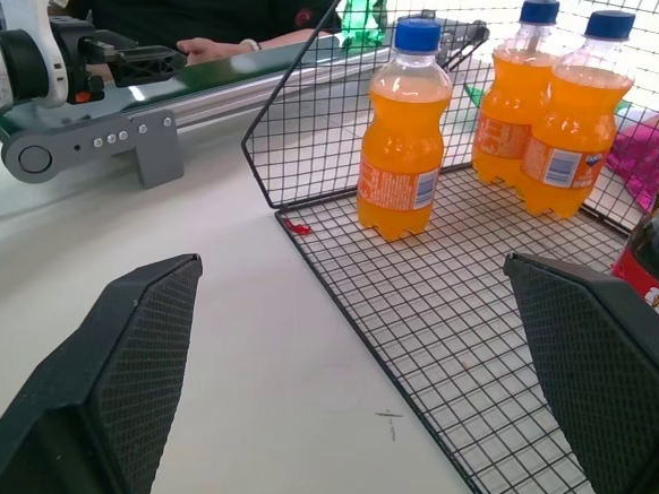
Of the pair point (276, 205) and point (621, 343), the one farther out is point (276, 205).
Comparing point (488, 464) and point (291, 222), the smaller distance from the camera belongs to point (488, 464).
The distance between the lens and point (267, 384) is 25.7 cm.
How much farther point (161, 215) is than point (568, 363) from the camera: 31.1 cm.
